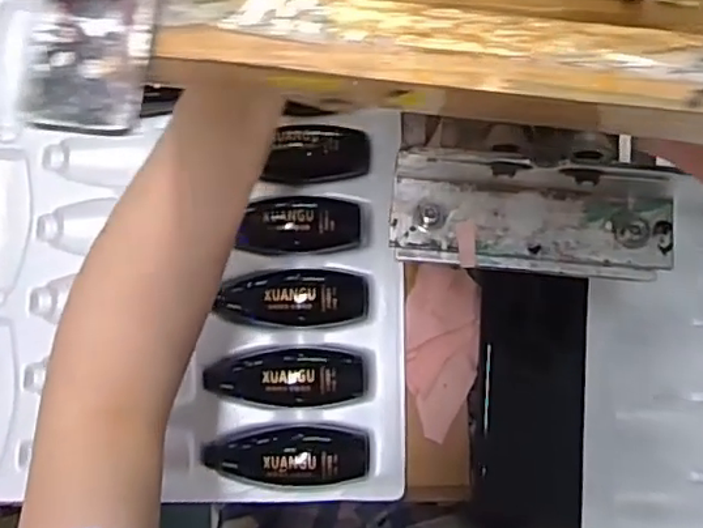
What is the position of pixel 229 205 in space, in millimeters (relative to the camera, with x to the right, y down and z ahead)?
(-57, -27, 338)

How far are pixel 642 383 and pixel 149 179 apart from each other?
1.101ft

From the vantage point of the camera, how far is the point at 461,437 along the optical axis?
49.1cm

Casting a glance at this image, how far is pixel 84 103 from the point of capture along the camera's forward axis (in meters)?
0.20

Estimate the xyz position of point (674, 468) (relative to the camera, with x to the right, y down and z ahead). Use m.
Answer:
(0.207, 0.131, 0.465)

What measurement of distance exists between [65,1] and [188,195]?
0.12 meters

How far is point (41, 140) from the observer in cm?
51.3

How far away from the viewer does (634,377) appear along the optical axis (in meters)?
0.47

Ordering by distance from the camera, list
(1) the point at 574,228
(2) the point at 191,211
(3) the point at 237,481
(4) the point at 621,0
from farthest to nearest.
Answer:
(3) the point at 237,481, (1) the point at 574,228, (2) the point at 191,211, (4) the point at 621,0

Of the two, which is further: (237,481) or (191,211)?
(237,481)

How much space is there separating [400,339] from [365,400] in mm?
47

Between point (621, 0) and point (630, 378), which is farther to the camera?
point (630, 378)

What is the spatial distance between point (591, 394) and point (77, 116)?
374 millimetres

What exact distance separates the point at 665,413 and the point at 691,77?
324 mm

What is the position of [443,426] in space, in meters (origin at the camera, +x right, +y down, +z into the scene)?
(0.062, 0.109, 0.489)

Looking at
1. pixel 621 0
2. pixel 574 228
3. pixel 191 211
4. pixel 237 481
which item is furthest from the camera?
pixel 237 481

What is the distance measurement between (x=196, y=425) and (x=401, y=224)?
0.704 ft

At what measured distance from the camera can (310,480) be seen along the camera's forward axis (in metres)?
0.45

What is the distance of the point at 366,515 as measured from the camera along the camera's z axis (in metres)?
0.64

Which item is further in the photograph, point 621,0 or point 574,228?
point 574,228

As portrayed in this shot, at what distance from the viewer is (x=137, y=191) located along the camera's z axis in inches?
12.96

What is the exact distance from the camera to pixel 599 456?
45.9 cm

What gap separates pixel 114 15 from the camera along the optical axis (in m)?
0.20
